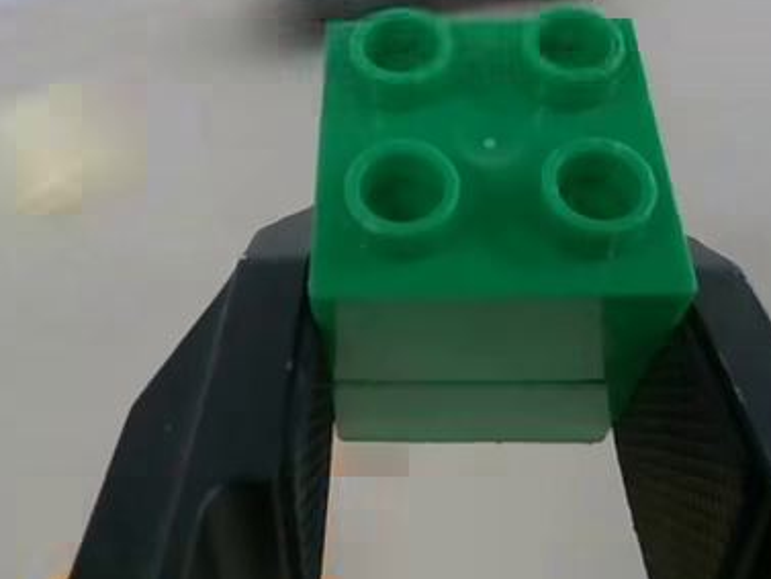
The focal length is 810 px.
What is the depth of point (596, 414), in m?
0.086
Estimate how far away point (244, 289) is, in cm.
7.3
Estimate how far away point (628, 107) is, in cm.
7.7
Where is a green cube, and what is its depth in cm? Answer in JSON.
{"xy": [502, 254], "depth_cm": 6.9}
